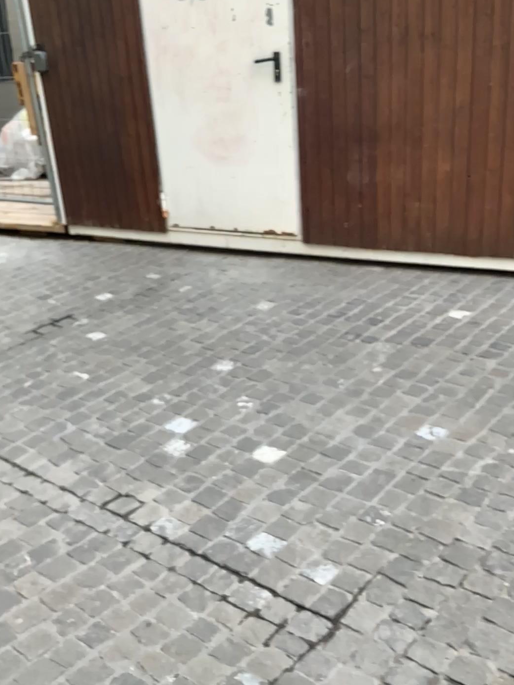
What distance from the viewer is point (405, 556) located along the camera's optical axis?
2.35m

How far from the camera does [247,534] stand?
8.20 ft

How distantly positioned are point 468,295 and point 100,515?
2.53 metres

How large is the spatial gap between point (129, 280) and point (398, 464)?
261cm

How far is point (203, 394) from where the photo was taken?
343cm

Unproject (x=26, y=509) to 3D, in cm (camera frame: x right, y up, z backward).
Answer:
(-80, -58, -269)

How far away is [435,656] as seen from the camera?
1.98 metres

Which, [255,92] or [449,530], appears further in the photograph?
[255,92]

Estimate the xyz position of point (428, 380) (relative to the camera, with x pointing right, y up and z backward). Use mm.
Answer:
(737, -162, -3414)

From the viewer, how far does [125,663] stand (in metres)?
1.98

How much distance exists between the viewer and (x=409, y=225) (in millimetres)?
4636

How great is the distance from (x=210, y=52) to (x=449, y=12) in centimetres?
145

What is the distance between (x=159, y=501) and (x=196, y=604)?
0.56 m

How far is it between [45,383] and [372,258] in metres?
2.21

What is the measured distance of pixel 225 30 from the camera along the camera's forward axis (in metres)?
4.69

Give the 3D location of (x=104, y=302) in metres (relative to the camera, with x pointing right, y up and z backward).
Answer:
(-0.90, 0.23, -4.59)

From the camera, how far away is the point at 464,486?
2663mm

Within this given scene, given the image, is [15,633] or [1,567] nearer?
[15,633]

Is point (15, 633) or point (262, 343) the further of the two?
point (262, 343)

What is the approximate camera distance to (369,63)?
172 inches

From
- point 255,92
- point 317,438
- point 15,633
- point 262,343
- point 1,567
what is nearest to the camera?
point 15,633

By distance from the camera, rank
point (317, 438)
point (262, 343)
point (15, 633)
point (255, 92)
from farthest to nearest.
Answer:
point (255, 92) → point (262, 343) → point (317, 438) → point (15, 633)

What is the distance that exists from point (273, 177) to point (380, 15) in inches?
44.4
